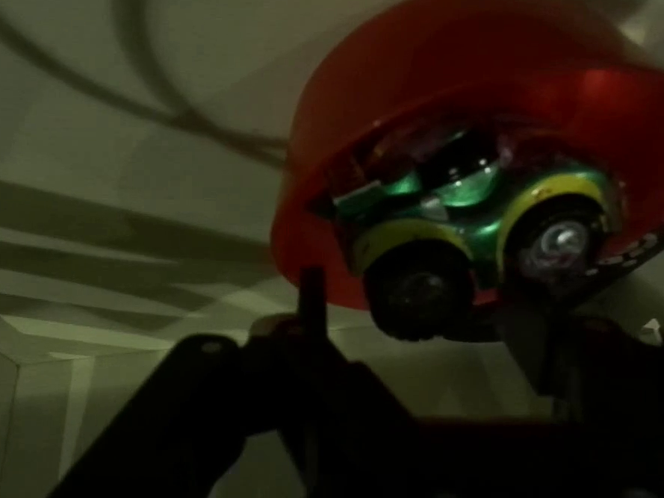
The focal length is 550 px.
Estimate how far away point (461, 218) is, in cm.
14.5
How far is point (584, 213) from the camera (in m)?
0.145
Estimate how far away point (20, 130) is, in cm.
16.6
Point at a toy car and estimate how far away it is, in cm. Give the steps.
Location: (469, 207)
Endpoints: (346, 260), (587, 161)
Size in the image = √((587 − 346)² + (260 − 161)²) = 261 px
Physical size ≈ 6.8 cm
Depth = focal length × physical size ÷ size in the image = 550 × 6.8 ÷ 261 = 14.3 cm
